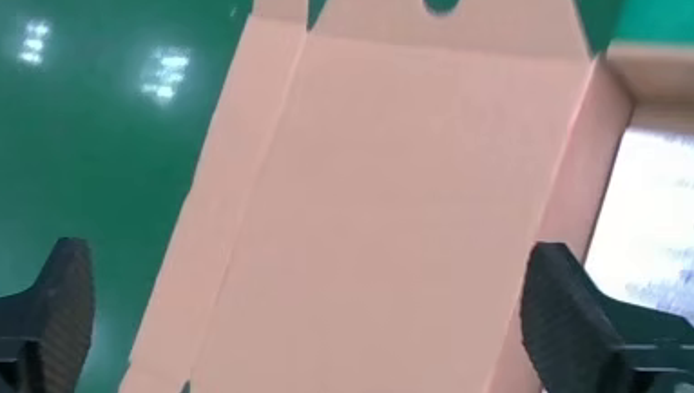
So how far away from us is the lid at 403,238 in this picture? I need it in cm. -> It's roughly 44.8 cm from the lens.
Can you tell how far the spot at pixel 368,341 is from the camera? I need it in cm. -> 44.3 cm or so.
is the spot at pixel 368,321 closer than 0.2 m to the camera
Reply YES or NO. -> NO
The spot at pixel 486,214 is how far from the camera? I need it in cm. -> The camera is 42.5 cm from the spot at pixel 486,214.
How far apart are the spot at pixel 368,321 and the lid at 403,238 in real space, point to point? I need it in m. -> That's roughly 0.051 m.
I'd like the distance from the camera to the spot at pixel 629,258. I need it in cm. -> Roughly 38.9 cm.
